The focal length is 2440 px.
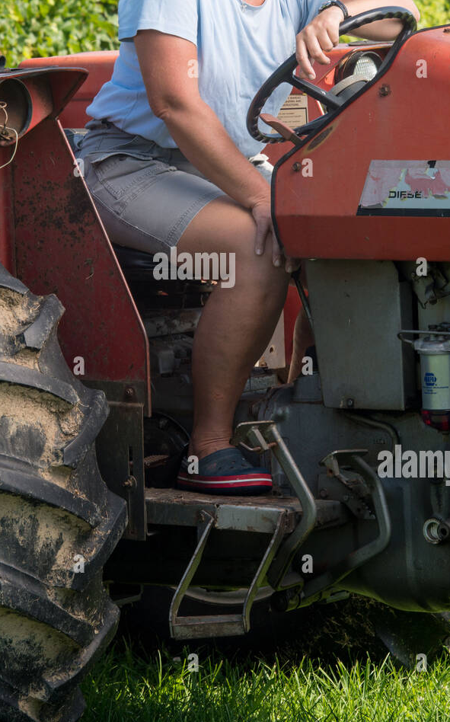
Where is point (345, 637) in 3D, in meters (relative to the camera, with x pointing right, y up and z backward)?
(0.34, -0.79, -7.02)

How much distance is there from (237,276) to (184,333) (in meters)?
0.77

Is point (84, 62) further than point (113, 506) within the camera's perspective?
Yes

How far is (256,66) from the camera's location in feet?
20.3

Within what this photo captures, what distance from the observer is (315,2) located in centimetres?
650

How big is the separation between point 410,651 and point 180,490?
1.19 meters

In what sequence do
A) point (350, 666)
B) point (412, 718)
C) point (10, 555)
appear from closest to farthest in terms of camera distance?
point (10, 555) → point (412, 718) → point (350, 666)

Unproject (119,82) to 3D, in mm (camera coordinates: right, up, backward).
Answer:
(-274, 719, -6290)

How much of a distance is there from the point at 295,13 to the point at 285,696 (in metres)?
1.79

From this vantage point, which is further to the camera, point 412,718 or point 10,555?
point 412,718

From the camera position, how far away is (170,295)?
6.41m

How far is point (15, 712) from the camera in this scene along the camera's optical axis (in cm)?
481

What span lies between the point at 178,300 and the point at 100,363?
86 centimetres

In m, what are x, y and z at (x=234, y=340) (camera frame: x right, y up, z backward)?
(0.02, 0.05, -5.67)

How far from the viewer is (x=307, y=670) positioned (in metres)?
6.89

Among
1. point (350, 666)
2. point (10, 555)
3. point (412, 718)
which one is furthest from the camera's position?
point (350, 666)

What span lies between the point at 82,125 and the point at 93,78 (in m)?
0.27

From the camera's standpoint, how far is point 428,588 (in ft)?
17.6

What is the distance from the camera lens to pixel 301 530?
527 centimetres

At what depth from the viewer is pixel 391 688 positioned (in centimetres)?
646

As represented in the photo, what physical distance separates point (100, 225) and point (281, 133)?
1.53ft

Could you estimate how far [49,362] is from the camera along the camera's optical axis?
16.6 ft

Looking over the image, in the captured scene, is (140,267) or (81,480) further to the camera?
(140,267)
